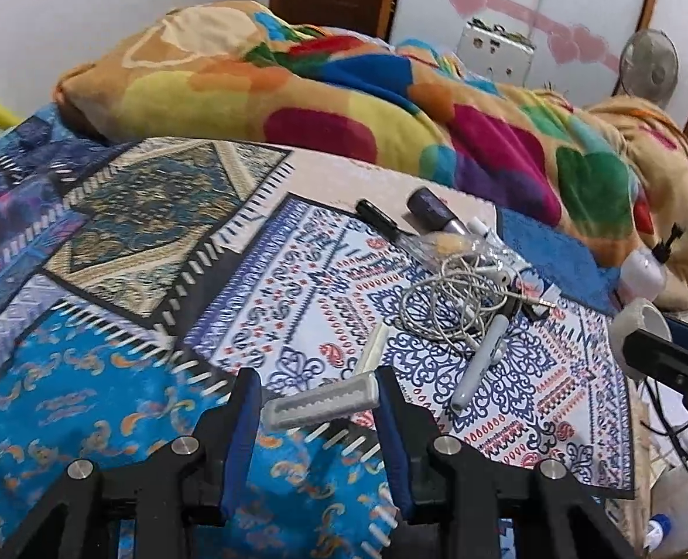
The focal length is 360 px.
Taking depth into account, point (340, 81) and point (519, 491) are 51.3 centimeters apart.
The estimated distance from point (397, 343) to point (423, 68) is 40.9 centimeters.
When point (314, 524) and point (62, 89) are compared by camera distance, the farther is point (62, 89).
Taking depth into account, point (314, 524) and point (342, 18) are 273.3 centimeters apart.
The distance between the lens and point (519, 491) is 6.2 centimeters.
The distance between the lens and point (423, 68) is 43.4 centimeters.
Measured from the camera, the closer of point (342, 18) and point (397, 343) is point (397, 343).
